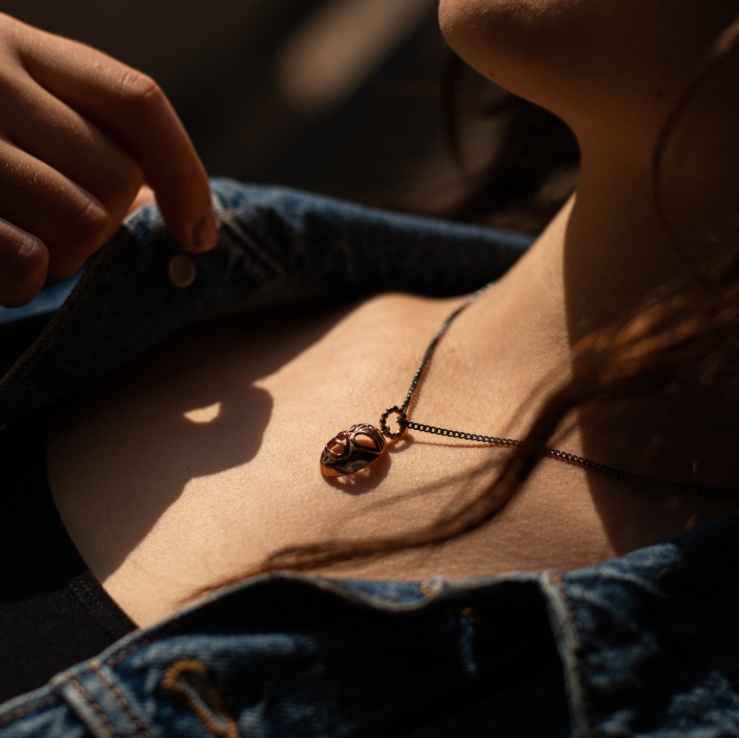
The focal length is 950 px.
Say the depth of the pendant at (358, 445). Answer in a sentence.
From the look of it, the pendant at (358, 445) is 9.2 inches from the camera.
